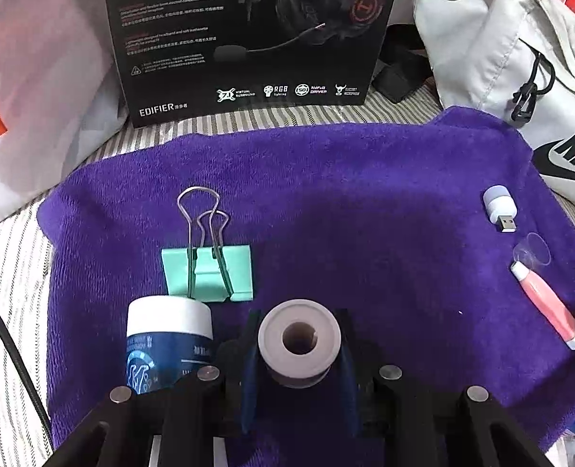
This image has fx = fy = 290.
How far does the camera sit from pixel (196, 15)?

14.9 centimetres

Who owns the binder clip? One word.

Unknown

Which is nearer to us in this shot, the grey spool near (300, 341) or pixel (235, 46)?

the grey spool near (300, 341)

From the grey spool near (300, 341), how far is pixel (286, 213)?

7.8 centimetres

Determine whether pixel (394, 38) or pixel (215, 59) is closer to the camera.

pixel (215, 59)

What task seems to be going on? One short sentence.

The gripper seems to be picking up or placing a small round white object with a hole in it.

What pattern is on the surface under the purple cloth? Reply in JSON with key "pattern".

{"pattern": "stripes"}

